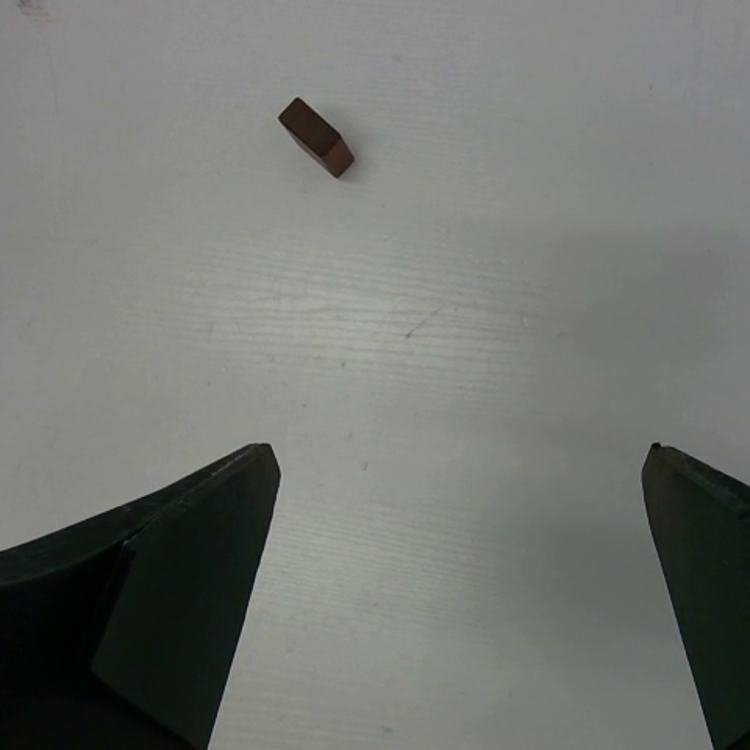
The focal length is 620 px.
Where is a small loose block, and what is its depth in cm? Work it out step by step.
Location: (316, 136)
Edges: (287, 106), (347, 167)
Span in pixels = sqrt((347 - 287)^2 + (167 - 106)^2) = 86 px
Physical span: about 3.8 cm
Depth = focal length * physical span / span in pixels = 620 * 3.8 / 86 = 27.4 cm
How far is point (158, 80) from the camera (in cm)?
31.8
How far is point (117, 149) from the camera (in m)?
0.32
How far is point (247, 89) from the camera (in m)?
0.32
